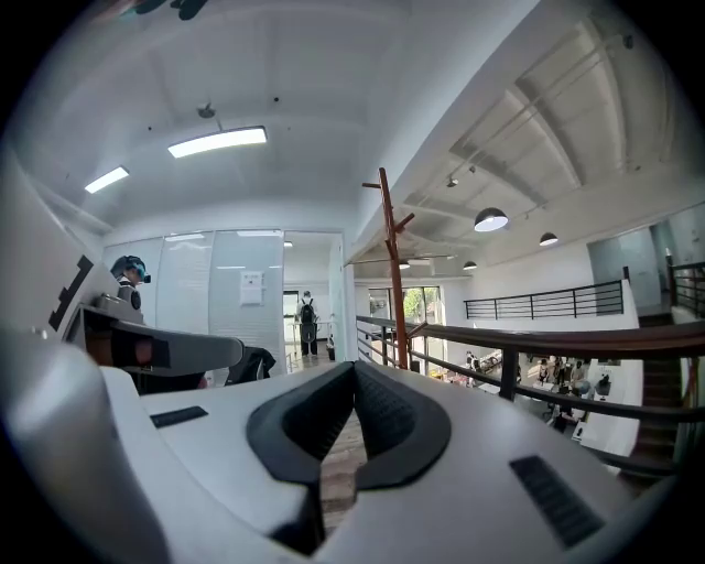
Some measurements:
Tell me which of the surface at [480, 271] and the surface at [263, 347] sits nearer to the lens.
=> surface at [263, 347]
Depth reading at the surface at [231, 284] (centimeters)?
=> 217
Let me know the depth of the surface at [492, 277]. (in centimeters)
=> 524
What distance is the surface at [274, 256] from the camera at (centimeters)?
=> 240
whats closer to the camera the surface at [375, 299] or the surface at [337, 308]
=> surface at [337, 308]
